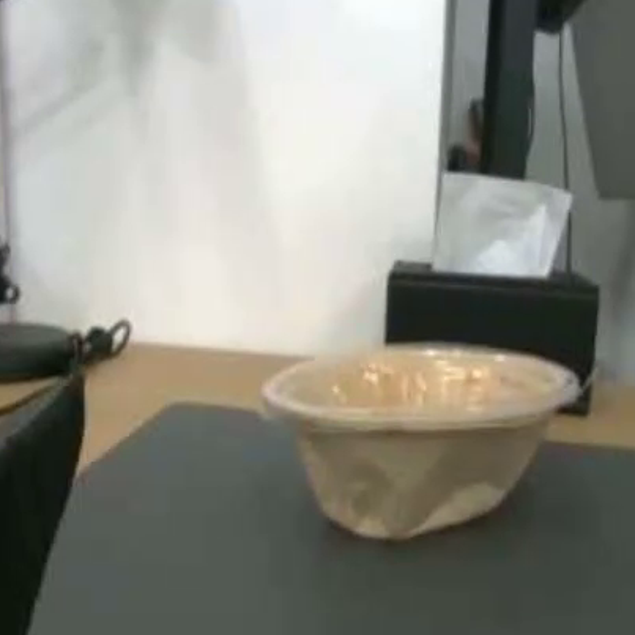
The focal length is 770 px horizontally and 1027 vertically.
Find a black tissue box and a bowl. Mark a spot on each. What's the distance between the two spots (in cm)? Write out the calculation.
Black tissue box: at (525, 315), depth ~ 71.8 cm
Bowl: at (415, 434), depth ~ 41.8 cm
Difference in the image plane ~ 16.4 cm
Depth difference = 71.8 - 41.8 = 30.0 cm
Distance = sqrt(difference in the image plane**2 + depth difference**2) = sqrt(16.4**2 + 30.0**2) = 34.2 cm
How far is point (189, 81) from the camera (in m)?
0.90
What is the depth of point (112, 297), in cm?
95.2
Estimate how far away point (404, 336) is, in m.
0.74
